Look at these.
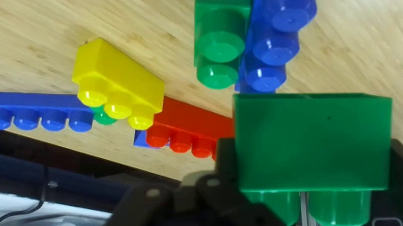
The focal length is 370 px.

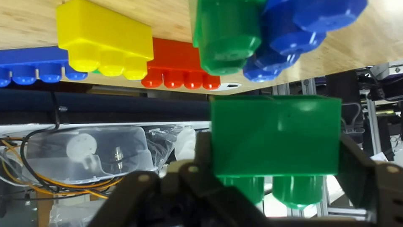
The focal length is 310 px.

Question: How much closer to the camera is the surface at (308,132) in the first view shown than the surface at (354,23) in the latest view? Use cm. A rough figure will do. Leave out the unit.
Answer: 26

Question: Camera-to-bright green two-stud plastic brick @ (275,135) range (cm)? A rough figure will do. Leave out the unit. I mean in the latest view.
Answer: 14

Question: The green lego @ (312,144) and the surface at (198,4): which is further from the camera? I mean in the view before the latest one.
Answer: surface at (198,4)

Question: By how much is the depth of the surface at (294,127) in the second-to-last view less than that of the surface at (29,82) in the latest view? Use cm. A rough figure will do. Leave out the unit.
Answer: 26

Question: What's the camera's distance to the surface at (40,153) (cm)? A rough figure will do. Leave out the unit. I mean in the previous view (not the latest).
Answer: 78

